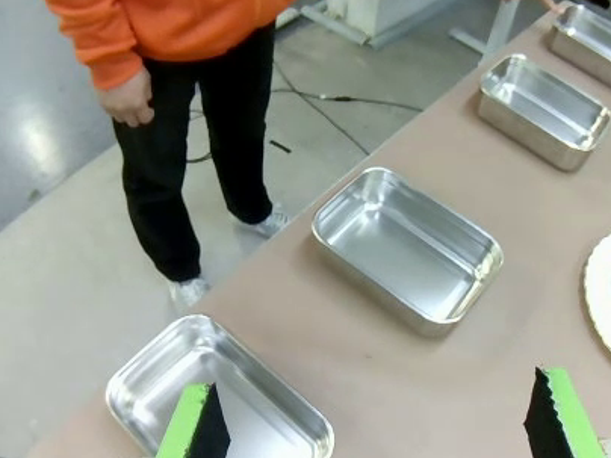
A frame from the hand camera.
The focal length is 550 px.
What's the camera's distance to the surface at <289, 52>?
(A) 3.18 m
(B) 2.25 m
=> B
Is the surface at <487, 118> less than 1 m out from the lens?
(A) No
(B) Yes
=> B
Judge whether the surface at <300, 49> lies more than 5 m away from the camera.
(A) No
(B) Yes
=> A
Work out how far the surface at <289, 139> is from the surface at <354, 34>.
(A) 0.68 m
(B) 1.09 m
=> A
